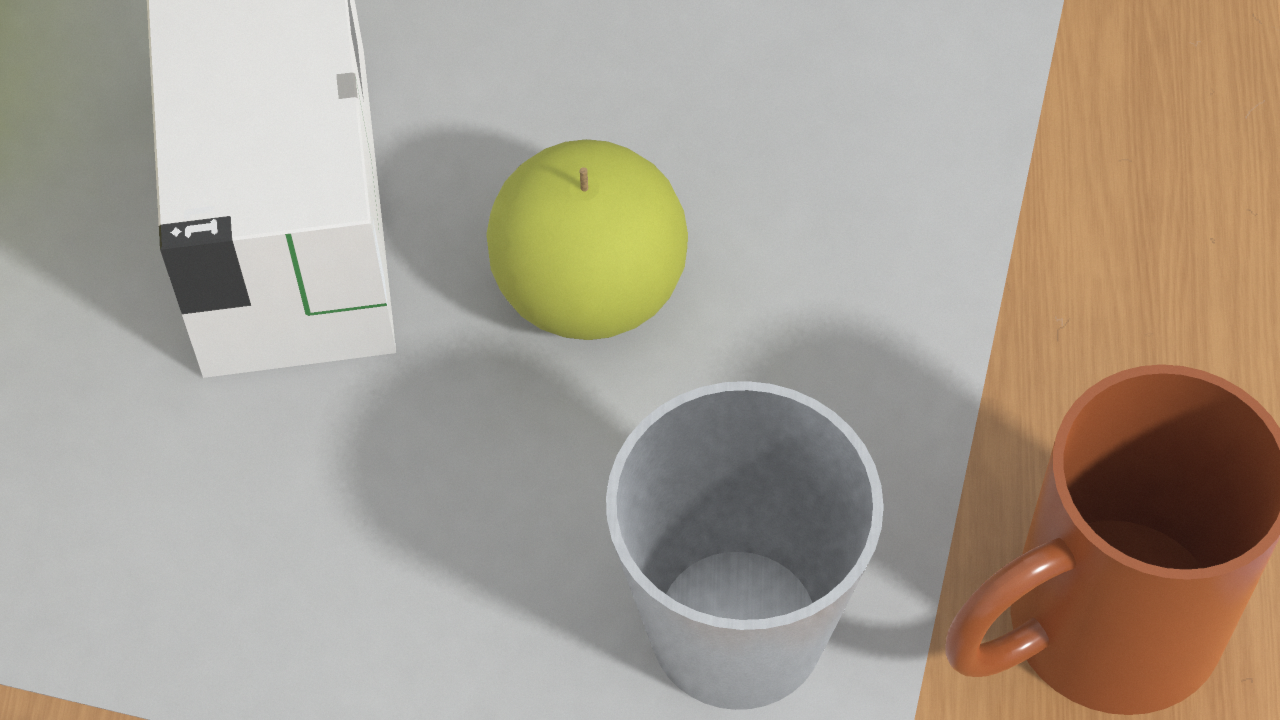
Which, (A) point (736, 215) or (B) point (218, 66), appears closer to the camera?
(B) point (218, 66)

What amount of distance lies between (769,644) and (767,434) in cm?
7.0

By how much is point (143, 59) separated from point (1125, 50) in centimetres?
36.0

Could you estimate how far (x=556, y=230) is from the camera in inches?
30.99

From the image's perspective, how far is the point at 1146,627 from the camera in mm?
708

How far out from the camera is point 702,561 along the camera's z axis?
788 millimetres

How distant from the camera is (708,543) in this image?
0.783m

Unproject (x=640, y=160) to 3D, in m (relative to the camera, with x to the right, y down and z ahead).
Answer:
(0.000, -0.066, 0.807)

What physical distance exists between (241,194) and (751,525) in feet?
0.629

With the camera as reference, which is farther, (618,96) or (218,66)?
(618,96)

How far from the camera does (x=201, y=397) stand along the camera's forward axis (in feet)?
2.707

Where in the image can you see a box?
(268, 182)

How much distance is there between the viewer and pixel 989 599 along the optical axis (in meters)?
0.697

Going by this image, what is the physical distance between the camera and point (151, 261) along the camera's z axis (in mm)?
853

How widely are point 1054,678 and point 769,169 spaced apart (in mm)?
214

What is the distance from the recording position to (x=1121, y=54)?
2.930 ft

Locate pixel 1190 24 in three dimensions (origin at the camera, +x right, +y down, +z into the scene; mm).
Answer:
(203, -123, 899)

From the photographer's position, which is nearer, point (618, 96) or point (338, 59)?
point (338, 59)
